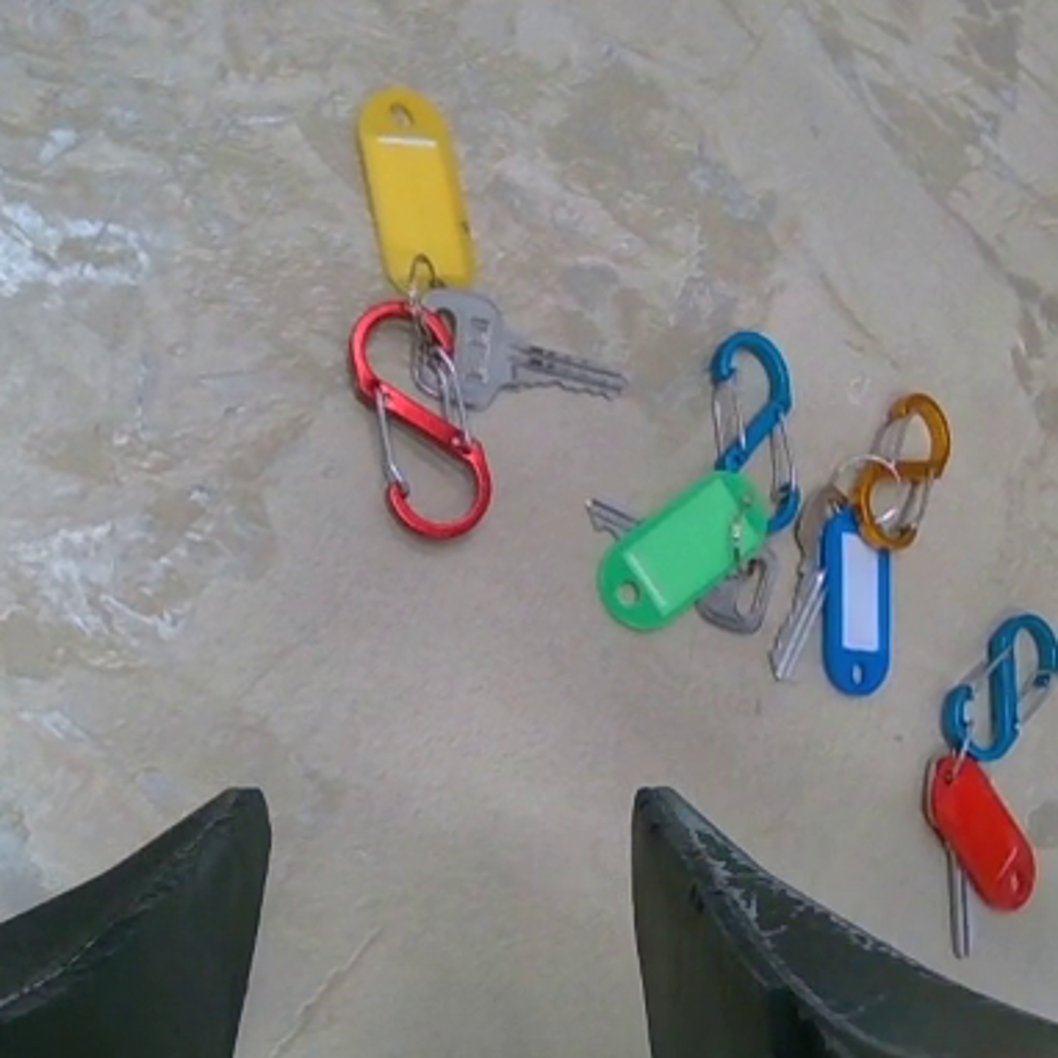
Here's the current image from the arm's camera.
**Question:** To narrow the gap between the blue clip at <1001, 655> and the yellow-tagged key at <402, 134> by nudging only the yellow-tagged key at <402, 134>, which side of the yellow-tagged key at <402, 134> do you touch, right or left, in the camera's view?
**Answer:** left

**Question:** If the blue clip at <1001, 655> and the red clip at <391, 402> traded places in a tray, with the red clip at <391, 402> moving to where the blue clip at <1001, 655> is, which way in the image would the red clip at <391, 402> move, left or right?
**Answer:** right

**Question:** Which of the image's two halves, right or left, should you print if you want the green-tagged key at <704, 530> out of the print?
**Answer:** left

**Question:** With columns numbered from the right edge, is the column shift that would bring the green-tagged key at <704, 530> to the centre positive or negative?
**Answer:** positive

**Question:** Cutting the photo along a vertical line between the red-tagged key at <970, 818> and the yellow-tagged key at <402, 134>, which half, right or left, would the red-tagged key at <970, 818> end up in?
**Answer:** right

